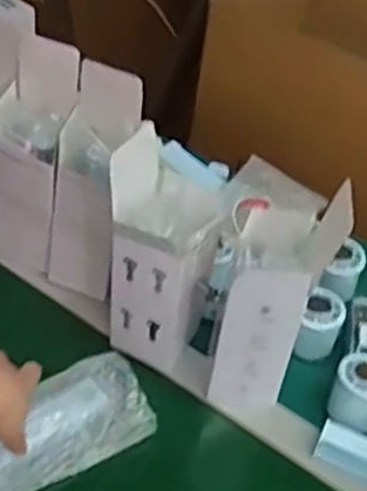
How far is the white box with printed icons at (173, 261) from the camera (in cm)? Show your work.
Edge pixels: (151, 122), (150, 364)
Real span ≈ 23.5 cm
Apparent span = √((151 - 150)² + (364 - 122)²) = 242 px
Focal length ≈ 740 px
Distance = focal length · real span / apparent span = 740 · 23.5 / 242 = 71.9 cm
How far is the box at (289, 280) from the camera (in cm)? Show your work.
Edge pixels: (347, 179), (245, 409)
Real span ≈ 23.7 cm
Apparent span = √((347 - 245)² + (409 - 179)²) = 252 px
Distance = focal length · real span / apparent span = 740 · 23.7 / 252 = 69.6 cm
